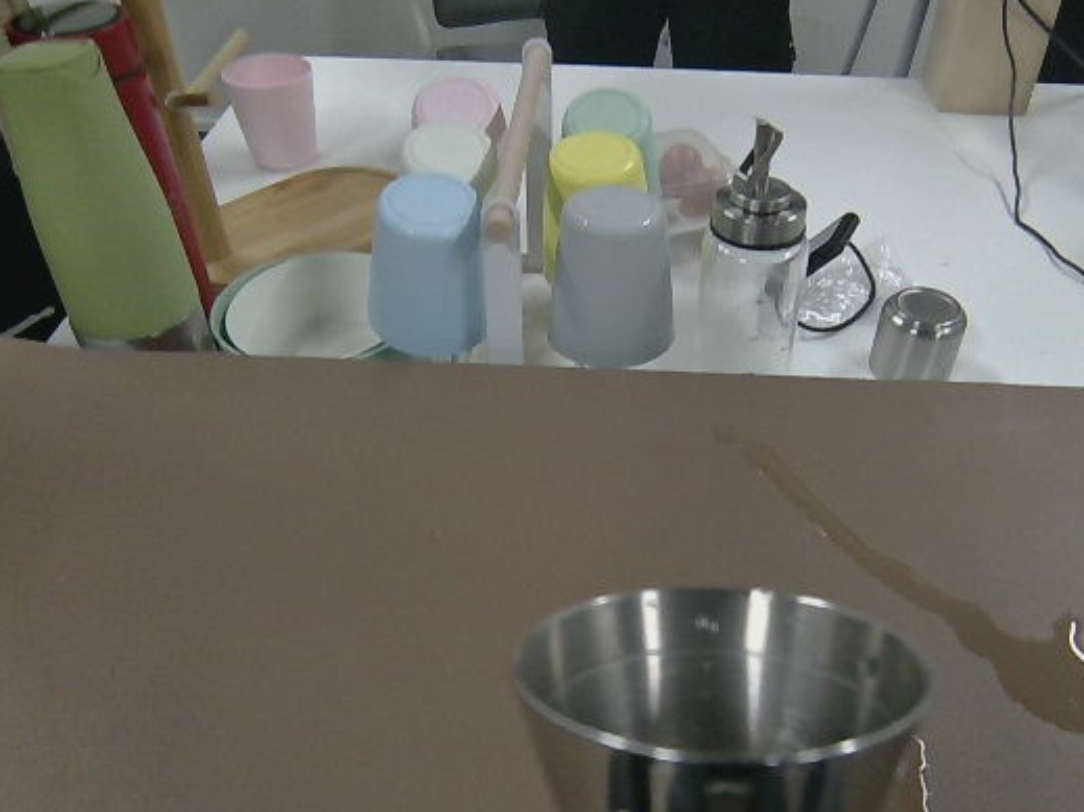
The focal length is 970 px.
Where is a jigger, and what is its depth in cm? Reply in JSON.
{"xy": [759, 802], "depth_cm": 16.9}
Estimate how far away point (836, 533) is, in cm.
42.7
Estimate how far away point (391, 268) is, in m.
0.518
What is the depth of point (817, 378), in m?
0.505
